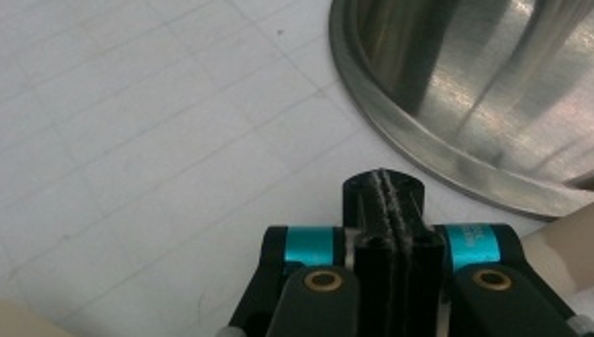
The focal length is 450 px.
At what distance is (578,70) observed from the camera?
0.412ft

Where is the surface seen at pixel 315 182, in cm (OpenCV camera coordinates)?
(0.5, 0.4, 12.0)

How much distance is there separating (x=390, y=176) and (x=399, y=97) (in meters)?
0.047

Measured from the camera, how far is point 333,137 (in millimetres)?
128

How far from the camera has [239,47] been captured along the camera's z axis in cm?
15.1

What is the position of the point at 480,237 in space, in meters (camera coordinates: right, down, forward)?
(0.033, 0.012, 0.076)

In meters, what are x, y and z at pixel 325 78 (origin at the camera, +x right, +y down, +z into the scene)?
(0.009, -0.028, 0.140)

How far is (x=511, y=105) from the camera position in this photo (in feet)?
0.400

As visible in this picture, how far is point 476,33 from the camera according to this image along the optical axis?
0.451ft

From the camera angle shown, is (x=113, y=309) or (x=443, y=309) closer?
(x=443, y=309)

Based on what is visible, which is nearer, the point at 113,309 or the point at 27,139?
the point at 113,309

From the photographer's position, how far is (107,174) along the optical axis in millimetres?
127

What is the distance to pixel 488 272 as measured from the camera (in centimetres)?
6.6

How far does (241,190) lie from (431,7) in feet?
0.292

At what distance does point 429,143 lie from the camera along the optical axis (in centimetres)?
12.0

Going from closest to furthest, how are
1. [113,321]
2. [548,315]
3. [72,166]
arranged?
[548,315] → [113,321] → [72,166]

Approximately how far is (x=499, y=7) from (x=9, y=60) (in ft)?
0.531

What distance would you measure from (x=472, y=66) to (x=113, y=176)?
0.354ft

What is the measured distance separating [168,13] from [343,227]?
0.382 ft

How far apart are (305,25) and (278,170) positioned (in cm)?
5.9

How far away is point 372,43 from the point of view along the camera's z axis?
5.70 inches

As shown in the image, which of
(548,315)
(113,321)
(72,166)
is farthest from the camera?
(72,166)

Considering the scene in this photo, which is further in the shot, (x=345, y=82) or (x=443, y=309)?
(x=345, y=82)
